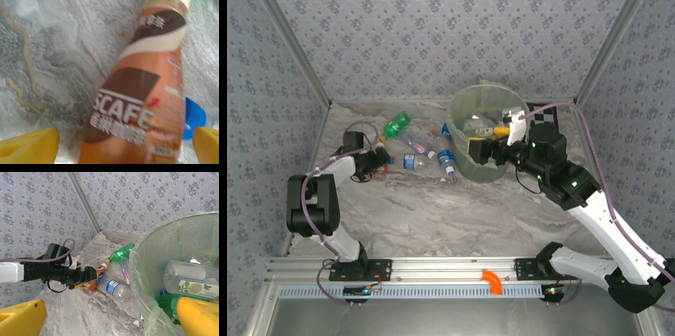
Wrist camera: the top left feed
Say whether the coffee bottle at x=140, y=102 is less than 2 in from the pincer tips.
Yes
